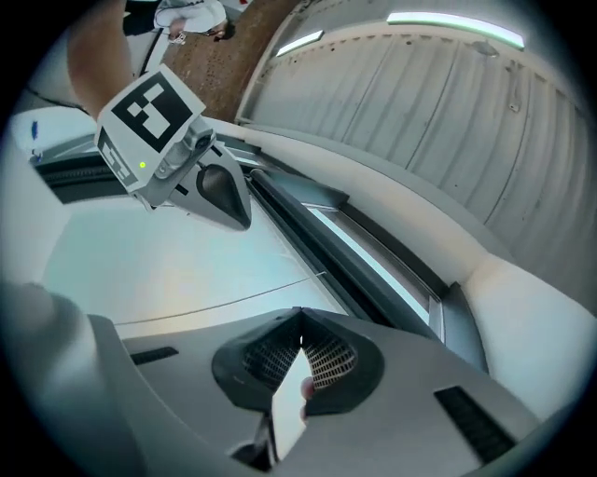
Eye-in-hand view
Seen from the camera, the bar at (355, 258) lies at a depth of 0.237 meters.
Seen from the camera, pixel (427, 220) lies at a depth of 0.641 meters.
Seen from the camera, pixel (305, 160) lies at a depth of 1.276 meters.
Seen from the camera, pixel (323, 153) lies at a depth of 1.121 meters.
Seen from the camera, pixel (354, 227) lies at a depth of 0.882 meters.
